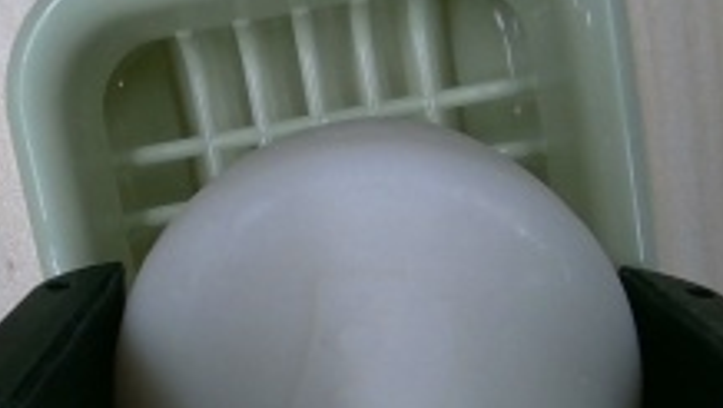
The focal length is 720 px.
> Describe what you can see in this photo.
A large, smooth, white rounded object fills the lower middle of the view, with a dark piece on either side of it. Behind it is a pale green container with rounded corners and a grid of bars in its base, resting on a light beige surface.
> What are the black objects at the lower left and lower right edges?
They look like the two fingers of the gripper.
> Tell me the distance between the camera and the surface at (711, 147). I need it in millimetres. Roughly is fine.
137 millimetres
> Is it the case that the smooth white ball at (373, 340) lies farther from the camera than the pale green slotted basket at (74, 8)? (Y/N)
N
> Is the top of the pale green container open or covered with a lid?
Open, with no lid
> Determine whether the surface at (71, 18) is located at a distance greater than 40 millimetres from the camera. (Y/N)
Y
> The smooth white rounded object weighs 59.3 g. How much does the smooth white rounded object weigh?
59.3 g
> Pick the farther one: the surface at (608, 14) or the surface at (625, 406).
the surface at (608, 14)
